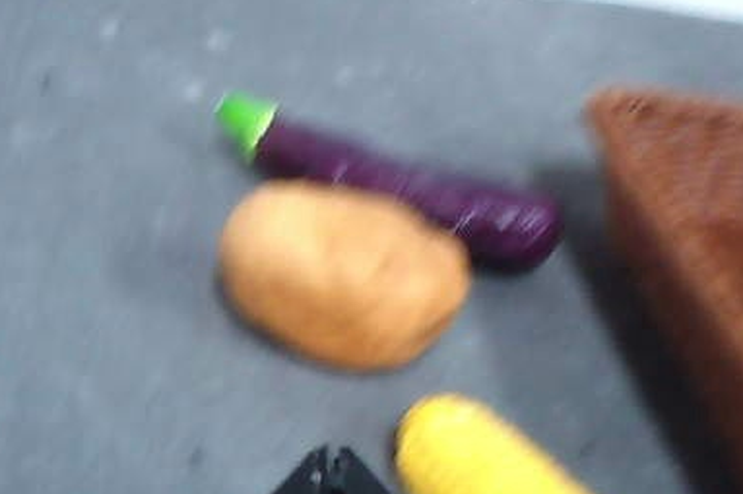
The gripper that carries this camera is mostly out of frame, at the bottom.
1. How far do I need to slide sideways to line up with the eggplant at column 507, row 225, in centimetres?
Maybe 8cm to the right.
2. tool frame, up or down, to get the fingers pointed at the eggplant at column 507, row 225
It's down in the gripper's frame.
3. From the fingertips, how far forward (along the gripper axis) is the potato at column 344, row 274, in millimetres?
173mm along the approach axis.
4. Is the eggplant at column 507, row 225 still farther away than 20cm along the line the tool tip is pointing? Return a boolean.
true
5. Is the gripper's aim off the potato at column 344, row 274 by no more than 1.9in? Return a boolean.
true
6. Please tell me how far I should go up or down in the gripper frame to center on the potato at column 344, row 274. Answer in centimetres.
It's 3cm down in the gripper's frame.
